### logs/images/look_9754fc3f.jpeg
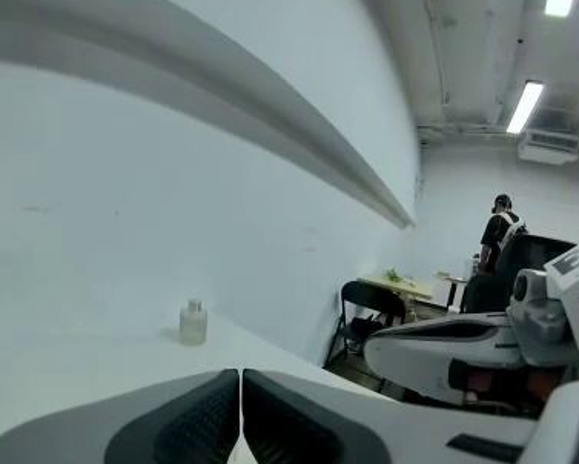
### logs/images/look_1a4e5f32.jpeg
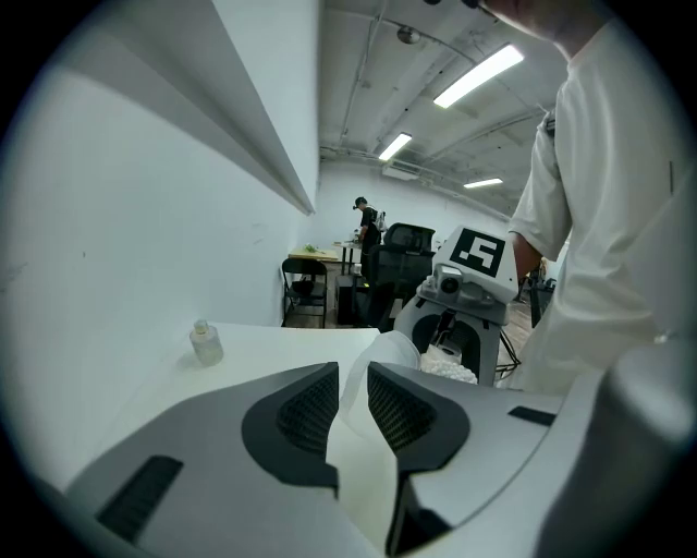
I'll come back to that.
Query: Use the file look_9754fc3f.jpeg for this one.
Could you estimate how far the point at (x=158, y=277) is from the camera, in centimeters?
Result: About 52.8 cm
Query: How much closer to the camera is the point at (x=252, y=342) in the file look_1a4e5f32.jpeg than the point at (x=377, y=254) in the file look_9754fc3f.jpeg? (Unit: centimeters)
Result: 204.1 cm
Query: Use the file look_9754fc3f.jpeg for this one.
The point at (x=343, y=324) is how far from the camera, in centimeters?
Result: About 167.4 cm
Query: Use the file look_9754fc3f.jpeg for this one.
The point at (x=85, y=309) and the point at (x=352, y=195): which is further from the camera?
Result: The point at (x=352, y=195)
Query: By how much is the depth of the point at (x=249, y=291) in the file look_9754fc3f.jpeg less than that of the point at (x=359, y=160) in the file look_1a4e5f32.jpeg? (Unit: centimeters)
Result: 321.1 cm
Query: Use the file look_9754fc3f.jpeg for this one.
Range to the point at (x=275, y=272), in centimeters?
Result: About 96.3 cm
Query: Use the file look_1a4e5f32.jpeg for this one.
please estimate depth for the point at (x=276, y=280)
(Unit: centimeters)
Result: About 140.8 cm
